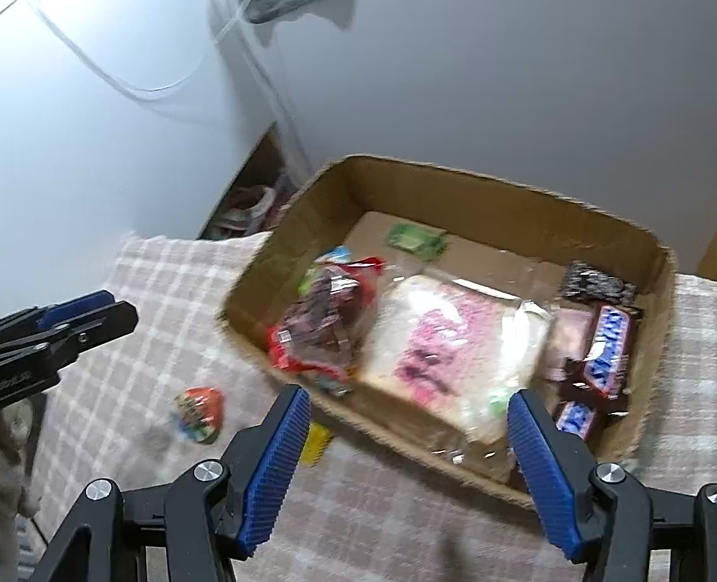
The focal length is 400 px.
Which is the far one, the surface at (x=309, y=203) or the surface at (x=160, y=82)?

The surface at (x=160, y=82)

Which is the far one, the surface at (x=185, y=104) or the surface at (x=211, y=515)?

The surface at (x=185, y=104)

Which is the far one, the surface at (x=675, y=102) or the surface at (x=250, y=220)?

The surface at (x=250, y=220)

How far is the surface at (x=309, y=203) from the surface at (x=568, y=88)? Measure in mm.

491 mm

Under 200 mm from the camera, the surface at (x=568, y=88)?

No

